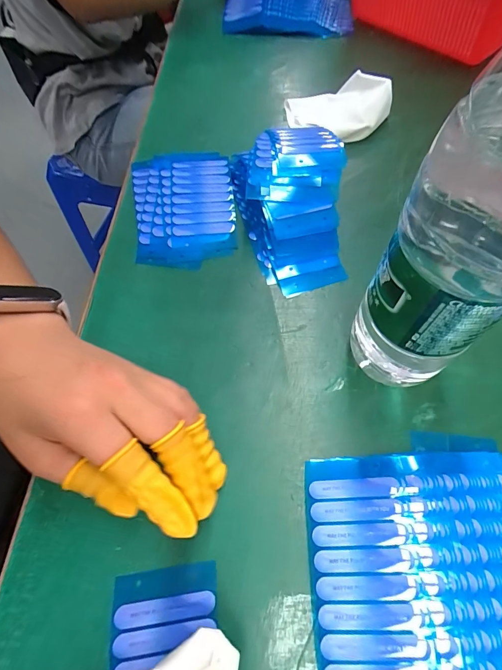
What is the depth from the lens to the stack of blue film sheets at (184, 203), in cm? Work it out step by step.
Opposite edges: (184, 153), (184, 268)
Physical size across the line of sight: about 10.3 cm
Size in the image = 268 - 153 = 115 px
Focal length: about 350 px
Depth = focal length * physical size / size in the image = 350 * 10.3 / 115 = 31.3 cm
